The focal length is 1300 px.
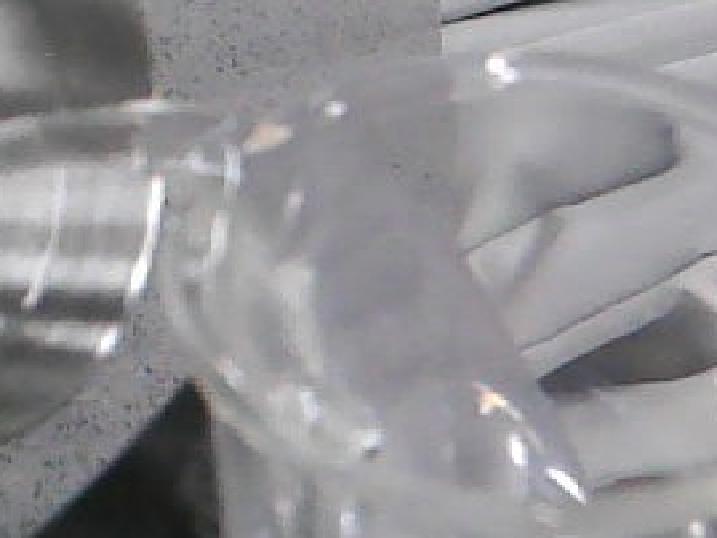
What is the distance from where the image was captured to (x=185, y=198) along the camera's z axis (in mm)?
122

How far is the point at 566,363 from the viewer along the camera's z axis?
153mm

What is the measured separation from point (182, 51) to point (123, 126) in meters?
0.34

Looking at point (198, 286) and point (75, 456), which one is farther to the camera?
point (75, 456)

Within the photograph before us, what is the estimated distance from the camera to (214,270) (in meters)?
0.12

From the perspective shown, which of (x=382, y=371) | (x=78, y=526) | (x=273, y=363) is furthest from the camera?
(x=382, y=371)

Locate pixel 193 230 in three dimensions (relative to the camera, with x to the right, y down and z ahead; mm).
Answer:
(-15, -4, 120)

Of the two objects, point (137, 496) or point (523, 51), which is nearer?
point (137, 496)

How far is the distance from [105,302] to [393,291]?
3.1 cm

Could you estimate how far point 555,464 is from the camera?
13.9cm

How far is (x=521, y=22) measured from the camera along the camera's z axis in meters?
0.64

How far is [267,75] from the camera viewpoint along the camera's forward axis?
0.50 m

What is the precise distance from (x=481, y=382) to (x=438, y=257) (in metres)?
0.01

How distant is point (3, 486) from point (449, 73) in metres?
0.24

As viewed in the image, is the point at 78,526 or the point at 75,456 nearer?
the point at 78,526

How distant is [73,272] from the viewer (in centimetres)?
12.1

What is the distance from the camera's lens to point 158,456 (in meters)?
0.10

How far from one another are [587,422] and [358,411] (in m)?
0.04

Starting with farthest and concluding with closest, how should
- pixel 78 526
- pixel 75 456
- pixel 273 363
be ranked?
pixel 75 456 > pixel 273 363 > pixel 78 526

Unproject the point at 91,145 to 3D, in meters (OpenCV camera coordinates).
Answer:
(-0.024, -0.011, 0.120)

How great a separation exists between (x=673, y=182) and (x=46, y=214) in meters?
0.09

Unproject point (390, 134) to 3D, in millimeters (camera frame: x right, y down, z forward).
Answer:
(3, -14, 141)

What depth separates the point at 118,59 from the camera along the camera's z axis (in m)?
0.12
